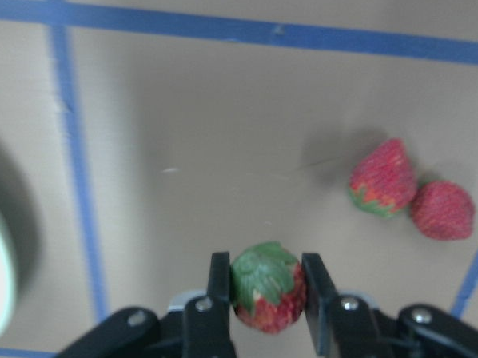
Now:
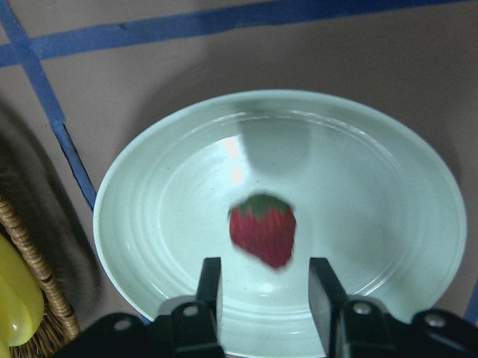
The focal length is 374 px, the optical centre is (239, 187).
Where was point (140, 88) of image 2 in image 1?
out of view
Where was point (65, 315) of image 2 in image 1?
out of view
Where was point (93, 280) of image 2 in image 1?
out of view
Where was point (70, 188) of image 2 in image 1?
out of view
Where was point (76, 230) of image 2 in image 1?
out of view
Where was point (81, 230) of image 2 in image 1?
out of view
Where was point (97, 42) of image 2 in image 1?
out of view
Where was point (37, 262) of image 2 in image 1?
out of view
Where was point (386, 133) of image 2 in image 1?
out of view
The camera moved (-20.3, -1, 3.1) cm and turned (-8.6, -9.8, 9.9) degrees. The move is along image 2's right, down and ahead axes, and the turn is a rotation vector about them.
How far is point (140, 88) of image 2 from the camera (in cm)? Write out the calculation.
Same point in image 1: out of view, so can't triangulate
Depth by eye: about 17.8 cm
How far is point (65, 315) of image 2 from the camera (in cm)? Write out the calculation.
Same point in image 1: out of view, so can't triangulate
Depth by eye: about 23.1 cm
